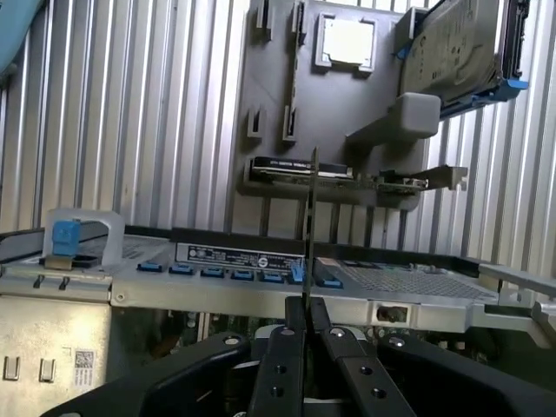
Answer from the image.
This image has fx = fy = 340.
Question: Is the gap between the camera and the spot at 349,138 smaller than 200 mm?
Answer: No.

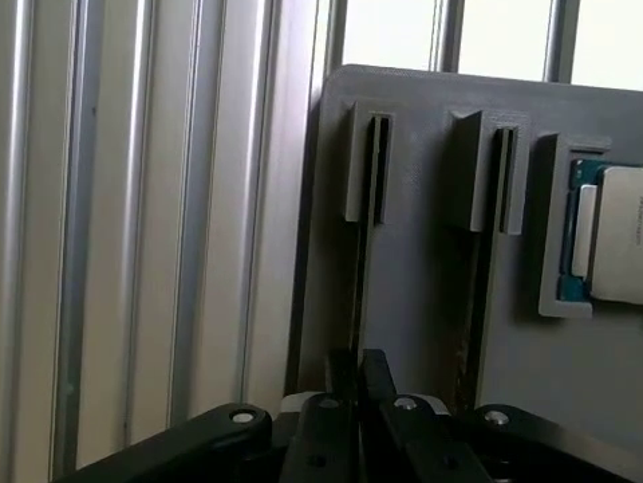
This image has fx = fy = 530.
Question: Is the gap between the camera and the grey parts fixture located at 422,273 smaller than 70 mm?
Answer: No.

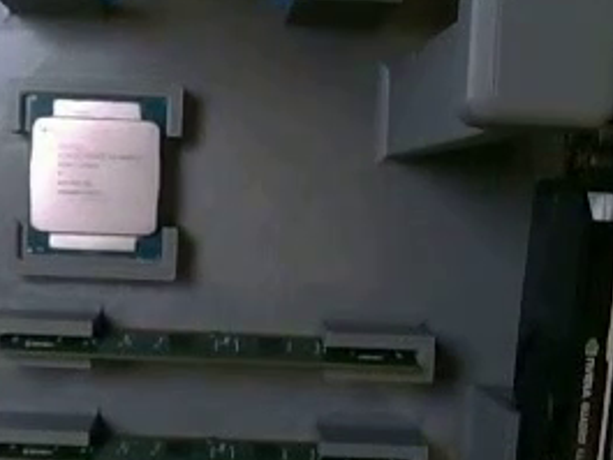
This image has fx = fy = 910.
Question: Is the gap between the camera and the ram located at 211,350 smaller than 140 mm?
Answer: No.

